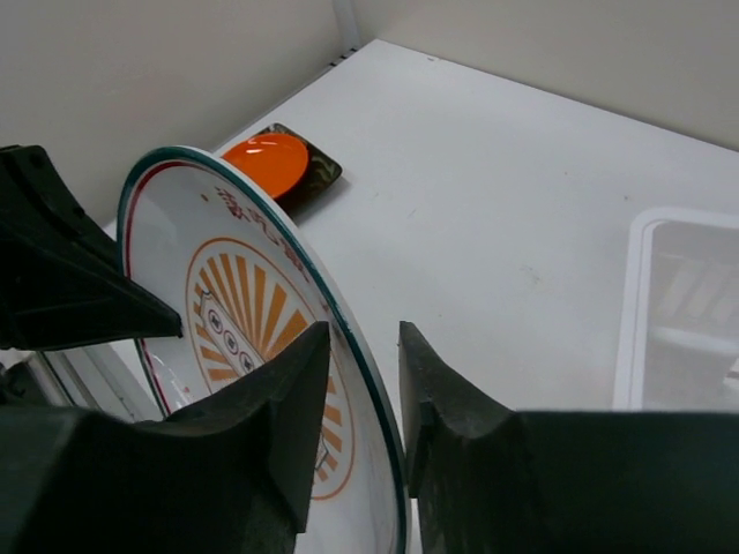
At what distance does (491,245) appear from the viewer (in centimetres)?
54.4

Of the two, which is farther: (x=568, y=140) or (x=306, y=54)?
(x=306, y=54)

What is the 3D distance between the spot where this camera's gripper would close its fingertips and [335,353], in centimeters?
1.3

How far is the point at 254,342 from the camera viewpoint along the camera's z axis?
0.21 m

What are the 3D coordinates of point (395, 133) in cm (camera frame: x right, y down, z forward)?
(2.5, -21.7, 70.0)

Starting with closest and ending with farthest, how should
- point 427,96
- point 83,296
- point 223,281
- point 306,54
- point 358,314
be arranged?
point 223,281 < point 83,296 < point 358,314 < point 427,96 < point 306,54

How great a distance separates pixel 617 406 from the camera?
0.28 m

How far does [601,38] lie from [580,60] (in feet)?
0.14

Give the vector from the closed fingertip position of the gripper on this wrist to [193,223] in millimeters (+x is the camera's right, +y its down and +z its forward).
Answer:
(-74, -41, 46)

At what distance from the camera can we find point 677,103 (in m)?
0.58

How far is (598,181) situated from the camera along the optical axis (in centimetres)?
57.5

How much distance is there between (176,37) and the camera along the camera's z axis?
0.68m

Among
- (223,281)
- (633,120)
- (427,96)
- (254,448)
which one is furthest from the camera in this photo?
(427,96)

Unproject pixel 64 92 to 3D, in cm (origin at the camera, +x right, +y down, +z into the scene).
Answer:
(-43.1, -24.7, 61.1)

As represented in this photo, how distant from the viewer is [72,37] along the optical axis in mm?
590

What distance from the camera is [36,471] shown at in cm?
3.1

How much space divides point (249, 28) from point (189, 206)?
27.63 inches

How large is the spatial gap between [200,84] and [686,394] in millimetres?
787

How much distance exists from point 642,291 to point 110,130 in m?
0.73

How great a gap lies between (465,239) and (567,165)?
183 millimetres

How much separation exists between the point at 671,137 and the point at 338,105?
50.0 cm

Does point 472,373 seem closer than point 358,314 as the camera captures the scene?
Yes

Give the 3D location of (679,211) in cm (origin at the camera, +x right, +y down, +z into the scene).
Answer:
(23.6, -4.9, 35.2)

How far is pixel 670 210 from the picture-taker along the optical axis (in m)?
0.35

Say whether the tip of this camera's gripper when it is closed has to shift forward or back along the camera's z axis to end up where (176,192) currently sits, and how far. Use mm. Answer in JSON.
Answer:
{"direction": "forward", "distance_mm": 40}

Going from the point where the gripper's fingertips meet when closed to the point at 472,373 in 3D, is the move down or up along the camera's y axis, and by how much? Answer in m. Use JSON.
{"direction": "down", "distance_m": 0.081}

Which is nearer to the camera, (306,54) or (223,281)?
(223,281)
